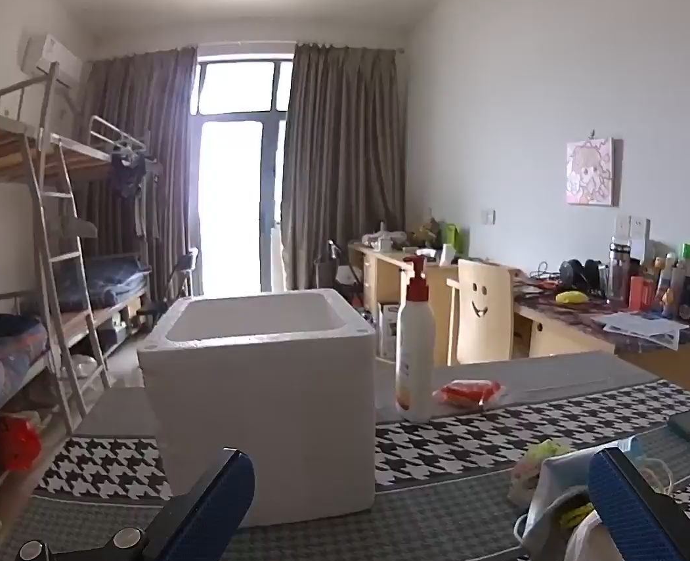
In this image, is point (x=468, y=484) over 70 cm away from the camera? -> No.
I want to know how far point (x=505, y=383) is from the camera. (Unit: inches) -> 22.0 in.
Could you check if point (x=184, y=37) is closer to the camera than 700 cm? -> Yes.
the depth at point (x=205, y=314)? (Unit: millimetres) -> 398 mm.
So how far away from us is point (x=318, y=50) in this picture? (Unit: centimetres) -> 359.9 cm.
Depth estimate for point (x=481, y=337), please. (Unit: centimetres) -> 135.0 cm.
